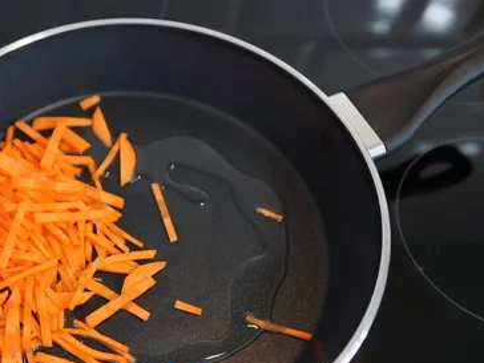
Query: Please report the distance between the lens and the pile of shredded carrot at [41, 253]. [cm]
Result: 56.9
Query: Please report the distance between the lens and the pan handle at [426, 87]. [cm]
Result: 56.2
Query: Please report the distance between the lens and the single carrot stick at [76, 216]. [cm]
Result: 57.6
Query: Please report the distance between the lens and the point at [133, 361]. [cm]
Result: 55.6
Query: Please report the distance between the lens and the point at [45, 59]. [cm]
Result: 61.8
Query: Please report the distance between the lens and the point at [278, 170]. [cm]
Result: 62.6
